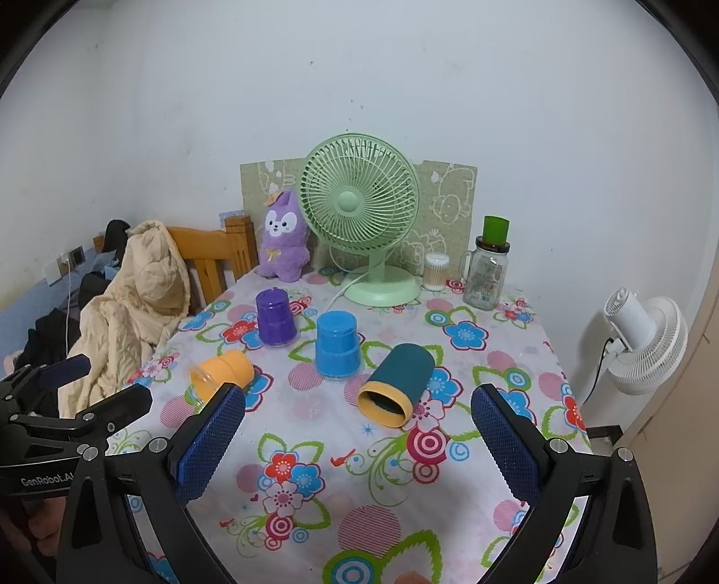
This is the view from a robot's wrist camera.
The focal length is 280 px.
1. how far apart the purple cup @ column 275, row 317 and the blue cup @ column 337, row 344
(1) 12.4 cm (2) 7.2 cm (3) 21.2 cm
(1) 12.4 cm
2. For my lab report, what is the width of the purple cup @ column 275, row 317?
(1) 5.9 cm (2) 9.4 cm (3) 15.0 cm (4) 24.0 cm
(1) 5.9 cm
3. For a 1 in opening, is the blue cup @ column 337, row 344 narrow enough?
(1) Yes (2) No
(2) No
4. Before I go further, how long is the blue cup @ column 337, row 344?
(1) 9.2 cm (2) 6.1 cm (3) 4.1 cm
(1) 9.2 cm
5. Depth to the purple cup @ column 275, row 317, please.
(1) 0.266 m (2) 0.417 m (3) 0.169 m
(2) 0.417 m
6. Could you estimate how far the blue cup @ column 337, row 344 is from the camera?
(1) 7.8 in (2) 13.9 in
(2) 13.9 in
